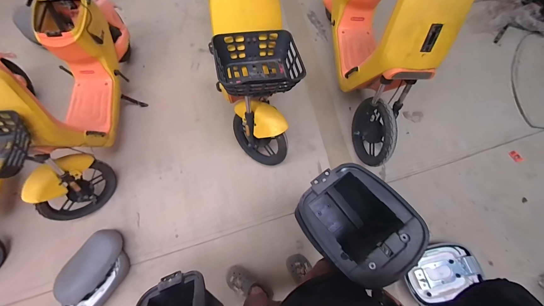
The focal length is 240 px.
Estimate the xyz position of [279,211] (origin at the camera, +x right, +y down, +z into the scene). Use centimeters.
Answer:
(4.5, 33.9, 137.4)

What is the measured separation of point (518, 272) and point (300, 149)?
1084mm

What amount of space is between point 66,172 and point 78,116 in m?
0.404

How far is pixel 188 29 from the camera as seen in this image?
1958mm

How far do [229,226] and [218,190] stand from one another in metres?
0.239

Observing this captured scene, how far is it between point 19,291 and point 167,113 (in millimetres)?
1270

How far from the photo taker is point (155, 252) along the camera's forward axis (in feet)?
4.419

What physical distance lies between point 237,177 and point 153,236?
0.601 m

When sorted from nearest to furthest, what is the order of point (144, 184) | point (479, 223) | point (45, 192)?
point (479, 223), point (45, 192), point (144, 184)

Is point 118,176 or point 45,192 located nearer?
point 45,192

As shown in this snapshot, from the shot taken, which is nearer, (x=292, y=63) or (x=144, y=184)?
(x=292, y=63)

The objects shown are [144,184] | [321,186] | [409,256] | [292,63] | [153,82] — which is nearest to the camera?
[409,256]

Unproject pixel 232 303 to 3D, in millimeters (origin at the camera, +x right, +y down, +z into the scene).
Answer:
(-185, 713, 1112)

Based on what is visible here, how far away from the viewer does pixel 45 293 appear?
3.998 feet

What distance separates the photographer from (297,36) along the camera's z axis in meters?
1.873

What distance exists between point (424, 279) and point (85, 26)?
2060 mm

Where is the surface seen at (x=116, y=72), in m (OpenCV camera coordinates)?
(-1.066, -0.549, 1.611)

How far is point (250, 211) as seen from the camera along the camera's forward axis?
1413mm

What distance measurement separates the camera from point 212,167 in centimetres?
160.2

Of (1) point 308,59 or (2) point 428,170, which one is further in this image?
(1) point 308,59

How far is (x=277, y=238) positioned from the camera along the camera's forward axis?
1320 mm

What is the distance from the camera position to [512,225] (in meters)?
0.970

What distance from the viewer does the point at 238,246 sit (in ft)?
4.413
